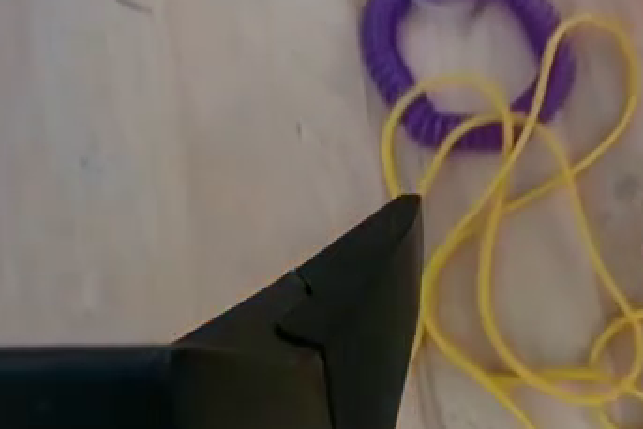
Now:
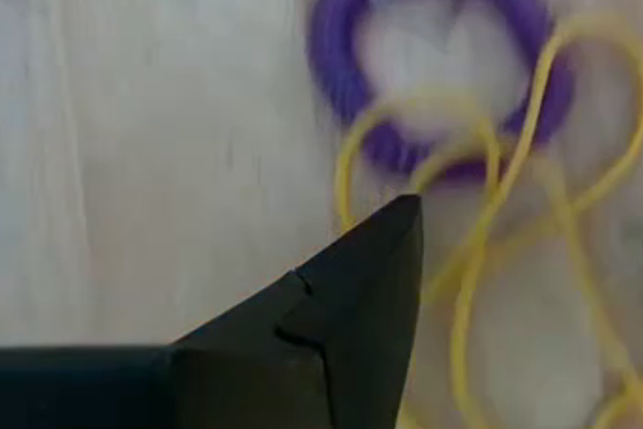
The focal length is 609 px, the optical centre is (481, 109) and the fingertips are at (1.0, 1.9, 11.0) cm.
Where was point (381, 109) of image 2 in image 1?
[418, 89]
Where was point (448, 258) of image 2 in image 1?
[473, 210]
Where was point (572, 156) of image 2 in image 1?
[573, 125]
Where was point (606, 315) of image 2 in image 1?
[601, 257]
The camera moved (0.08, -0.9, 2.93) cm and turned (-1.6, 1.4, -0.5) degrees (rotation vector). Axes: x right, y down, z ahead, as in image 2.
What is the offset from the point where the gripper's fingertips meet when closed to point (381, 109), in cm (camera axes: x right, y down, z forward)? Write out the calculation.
Match in image 1: (418, 89)
Lens distortion: small
With the camera's turn undone = (418, 89) rotated by (1.6, -1.4, 0.5) degrees = (403, 71)
Parallax in y = 71 − 109 = -38 px
Pixels from centre = 71 − 109 = -38 px
Depth = (focal length × move down − pixels from centre × move ahead) / parallax = (609 × (-0.9) − (-38) × 2.93) / (-38) = (-548.1 − (-111.34)) / (-38) = -436.76 / (-38) = 11.5 cm
Right of the camera = (x − centre x) × depth / focal length = (381 − 481) × 11.5 / 609 = -1.9 cm
Down from the camera = (y − centre y) × depth / focal length = (109 − 109) × 11.5 / 609 = 0.0 cm
Offset = (right, down, depth) − fingertips = (-1.9, 0.0, 11.5) − (1.0, 1.9, 11.0) = (-2.9, -1.9, 0.5) cm
Between the fingers? maybe
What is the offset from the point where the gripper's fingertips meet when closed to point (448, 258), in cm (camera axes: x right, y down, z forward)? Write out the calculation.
Match in image 1: (473, 210)
Lens distortion: small
With the camera's turn undone = (473, 210) rotated by (1.6, -1.4, 0.5) degrees = (457, 193)
Parallax in y = 193 − 258 = -65 px
Pixels from centre = 193 − 109 = 84 px
Depth = (focal length × move down − pixels from centre × move ahead) / parallax = (609 × (-0.9) − 84 × 2.93) / (-65) = (-548.1 − 246.12) / (-65) = -794.22 / (-65) = 12.2 cm
Right of the camera = (x − centre x) × depth / focal length = (448 − 481) × 12.2 / 609 = -0.7 cm
Down from the camera = (y − centre y) × depth / focal length = (258 − 109) × 12.2 / 609 = 3.0 cm
Offset = (right, down, depth) − fingertips = (-0.7, 3.0, 12.2) − (1.0, 1.9, 11.0) = (-1.7, 1.1, 1.2) cm
Between the fingers? maybe
